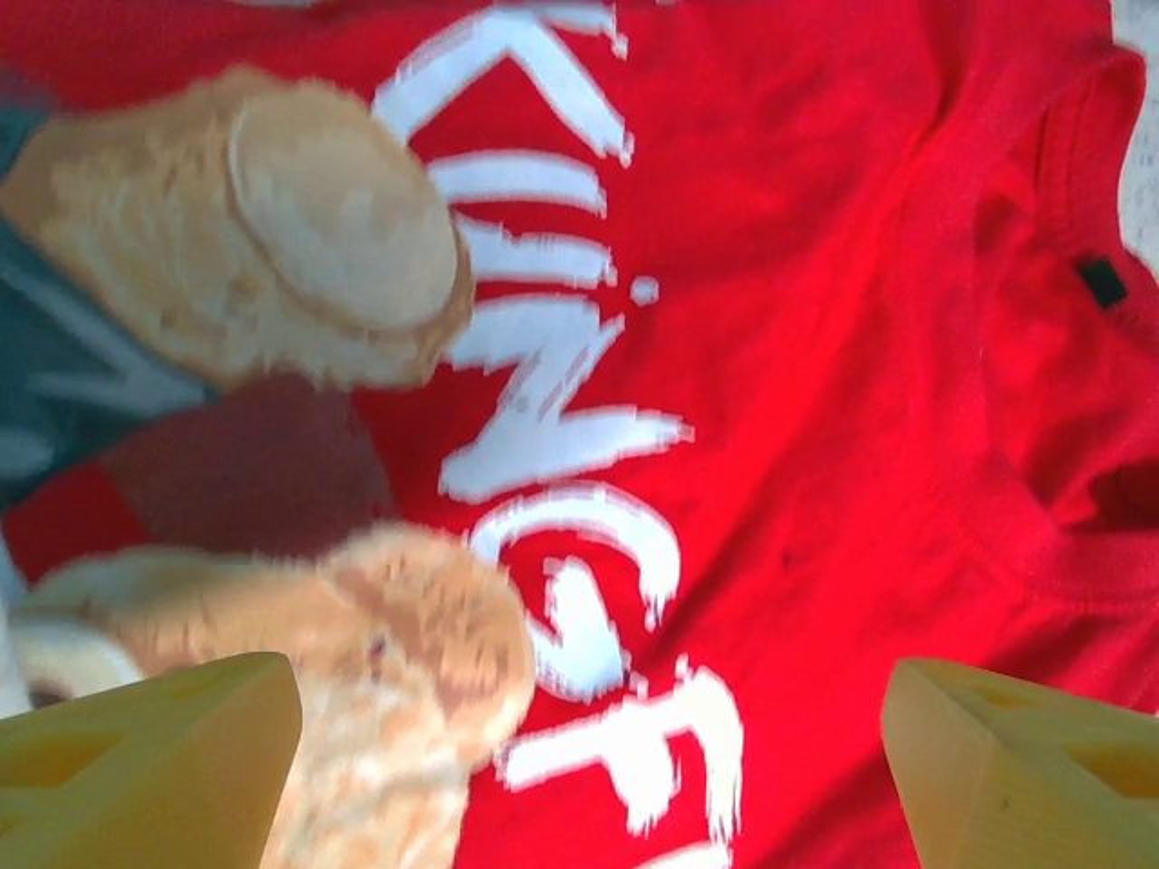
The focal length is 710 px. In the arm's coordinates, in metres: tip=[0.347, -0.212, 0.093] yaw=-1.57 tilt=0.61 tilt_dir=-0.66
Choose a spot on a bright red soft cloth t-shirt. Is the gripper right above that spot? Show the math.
Bright red soft cloth t-shirt: pixel (790, 411)
Spot straight below the gripper: (489, 605)
Error right in the picture ≈ 0.079 m
Error up in the picture ≈ 0.039 m
Picture right, in the arm's axes = (cos(yaw), sin(yaw)) = (cos(-1.57), sin(-1.57)) = (0.001, -1.000)
Picture up, in the arm's axes = (-sin(yaw), cos(yaw)) = (1.000, 0.001)
Move = error right * picture right + error up * picture up = 0.079 * (0.001, -1.000) + 0.039 * (1.000, 0.001) = (0.039, -0.079) m
Goal = tip + move = (0.347, -0.212) + (0.039, -0.079) = (0.386, -0.291) m
Length of the move = sqrt(0.039^2 + (-0.079)^2) = 0.088 m
Lined up (within 0.02 m)? 0.088 >= 0.02, so no
